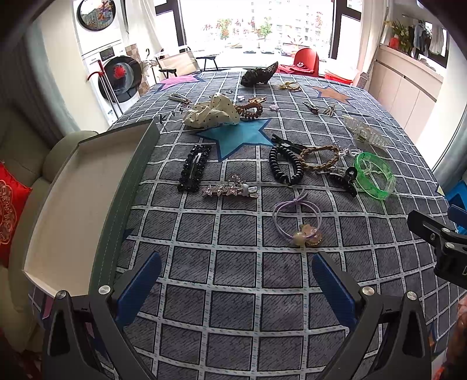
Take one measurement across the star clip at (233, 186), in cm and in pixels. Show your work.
Actual size ≈ 5.8 cm
Edges: (208, 185), (257, 187)
Size in the image = √((257 − 208)² + (187 − 185)²) = 49 px
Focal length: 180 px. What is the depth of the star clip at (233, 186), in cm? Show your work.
Distance = focal length × actual size ÷ size in the image = 180 × 5.8 ÷ 49 = 21.3 cm
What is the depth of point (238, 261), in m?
0.158
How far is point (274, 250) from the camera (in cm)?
16.1
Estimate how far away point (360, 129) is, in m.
0.231
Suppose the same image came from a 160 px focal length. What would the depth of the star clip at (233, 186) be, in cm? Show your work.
Distance = focal length × actual size ÷ size in the image = 160 × 5.8 ÷ 49 = 18.9 cm
